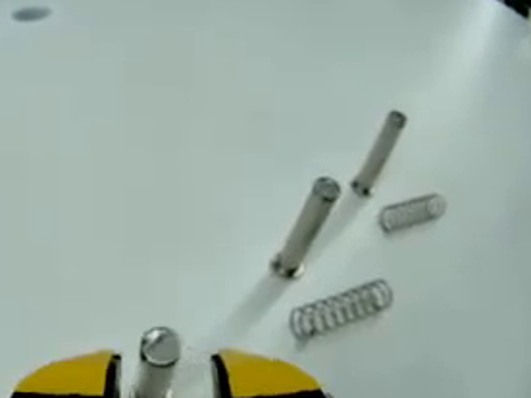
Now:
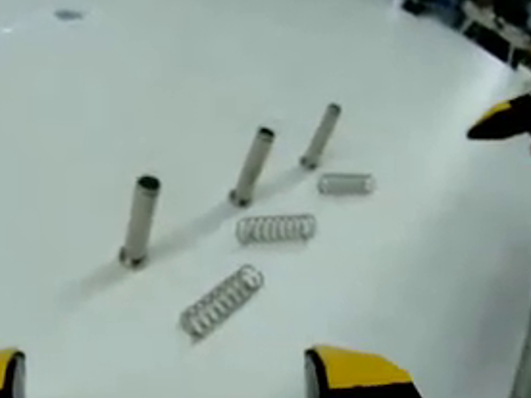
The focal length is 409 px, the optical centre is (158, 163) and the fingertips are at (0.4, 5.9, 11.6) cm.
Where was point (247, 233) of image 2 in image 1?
[303, 321]
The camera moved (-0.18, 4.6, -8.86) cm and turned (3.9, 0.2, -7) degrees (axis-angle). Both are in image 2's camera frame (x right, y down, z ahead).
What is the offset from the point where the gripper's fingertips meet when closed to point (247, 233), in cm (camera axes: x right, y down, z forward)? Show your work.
Same point in image 1: (303, 321)
Lens distortion: too large to triangulate
Estimated depth ≈ 24.4 cm
Right of the camera ≈ 5.4 cm
Down from the camera ≈ 4.3 cm
From the fingertips = (right, down, depth) - fingertips = (5.4, 4.3, 24.4) - (0.4, 5.9, 11.6) = (5.0, -1.6, 12.8) cm
Between the fingers? no
